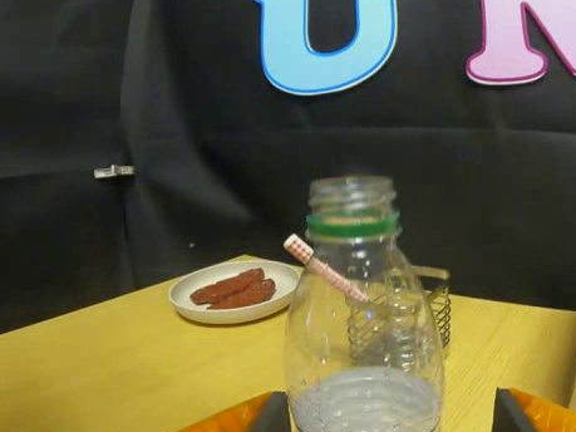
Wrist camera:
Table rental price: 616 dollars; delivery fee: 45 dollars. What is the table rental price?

The table rental price is 616 dollars.

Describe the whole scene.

A clear, open bottle with a green ring around its neck stands in front of a yellowish wooden table, with orange-tipped gripper fingers at the bottom of the view. Behind it are a white dish holding reddish-brown items and a small wire basket. A dark cloth hangs in the background, with parts of a blue letter and a pink letter at the top.

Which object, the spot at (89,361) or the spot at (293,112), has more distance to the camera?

The spot at (293,112) lies farther out.

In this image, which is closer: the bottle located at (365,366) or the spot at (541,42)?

Closer: the bottle located at (365,366)

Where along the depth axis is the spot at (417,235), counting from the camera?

Somewhere near 0.61 m.

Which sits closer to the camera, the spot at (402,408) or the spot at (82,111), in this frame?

The spot at (402,408), it seems.

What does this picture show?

It shows a clear, uncapped bottle close to the camera, with a dish of reddish-brown items and a wire basket on a table behind it.

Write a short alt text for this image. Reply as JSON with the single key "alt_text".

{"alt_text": "A clear open bottle on a yellowish table, with a white dish of reddish-brown items and a wire basket behind it"}

